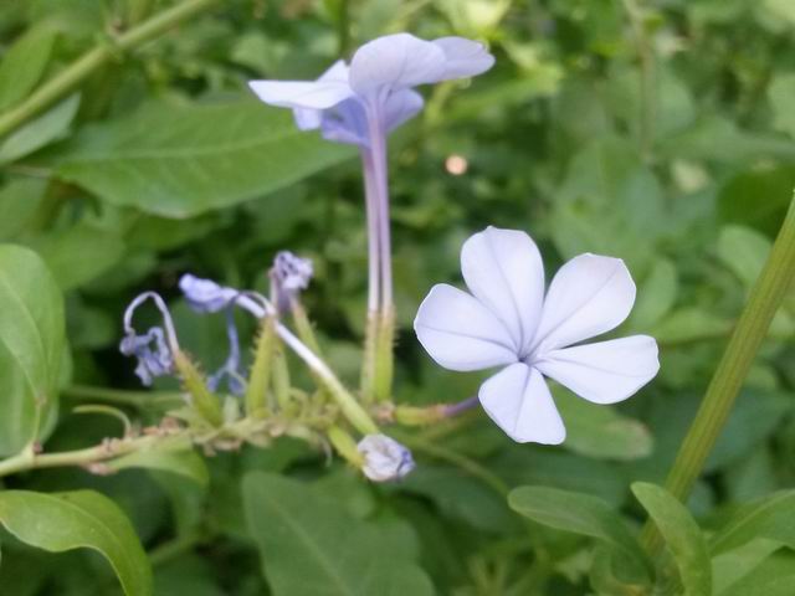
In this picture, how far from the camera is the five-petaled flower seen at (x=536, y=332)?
Approximately 17.4 cm.
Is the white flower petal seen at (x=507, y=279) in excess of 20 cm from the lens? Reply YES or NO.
NO.
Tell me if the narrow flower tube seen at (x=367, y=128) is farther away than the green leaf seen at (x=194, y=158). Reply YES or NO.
NO.
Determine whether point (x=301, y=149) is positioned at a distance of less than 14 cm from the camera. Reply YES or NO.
NO.
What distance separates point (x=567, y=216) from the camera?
About 24.5 cm.
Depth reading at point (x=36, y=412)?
Depth: 19.1 cm.
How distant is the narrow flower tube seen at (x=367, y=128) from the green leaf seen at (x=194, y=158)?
4.1 cm
